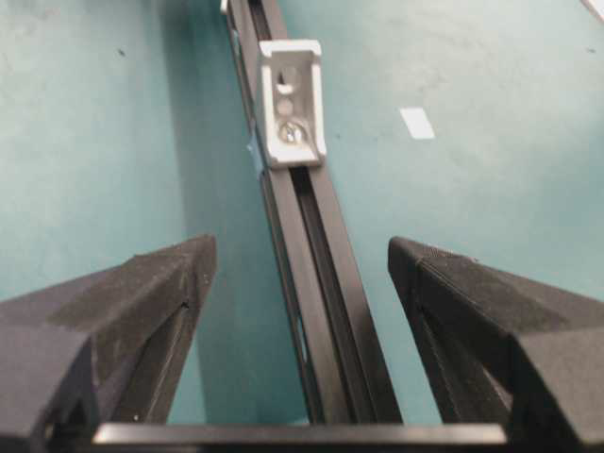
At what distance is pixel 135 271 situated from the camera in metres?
0.120

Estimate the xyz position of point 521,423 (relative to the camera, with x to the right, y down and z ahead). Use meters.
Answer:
(0.037, 0.032, 0.095)

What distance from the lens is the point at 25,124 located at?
0.239 m

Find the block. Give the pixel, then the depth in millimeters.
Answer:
[290,104], 198 millimeters

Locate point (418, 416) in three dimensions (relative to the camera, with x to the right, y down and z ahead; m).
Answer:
(0.039, 0.059, 0.183)

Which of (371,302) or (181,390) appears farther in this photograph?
(371,302)

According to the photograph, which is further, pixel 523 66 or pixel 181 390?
pixel 523 66

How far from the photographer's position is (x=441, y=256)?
0.140m

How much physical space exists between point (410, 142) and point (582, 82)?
107 mm

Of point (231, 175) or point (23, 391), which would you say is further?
point (231, 175)

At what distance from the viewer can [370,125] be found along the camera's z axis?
262mm

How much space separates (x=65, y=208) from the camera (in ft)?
0.710

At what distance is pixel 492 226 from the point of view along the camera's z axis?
0.765 feet

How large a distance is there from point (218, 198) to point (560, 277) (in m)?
0.130

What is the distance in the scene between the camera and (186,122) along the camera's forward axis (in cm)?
25.0

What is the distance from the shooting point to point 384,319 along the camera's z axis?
7.99 inches

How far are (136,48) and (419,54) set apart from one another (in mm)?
136

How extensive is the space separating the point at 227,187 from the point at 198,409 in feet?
0.285
